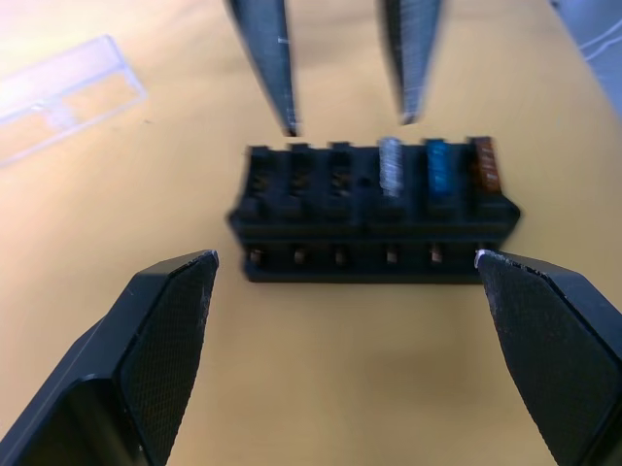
farthest of the spot at (564, 274) and the spot at (280, 30): The spot at (280, 30).
farthest of the spot at (312, 290) and the spot at (133, 425): The spot at (312, 290).
farthest of the spot at (275, 152) and the spot at (588, 402): The spot at (275, 152).
depth at the spot at (534, 415): 7.7 cm.
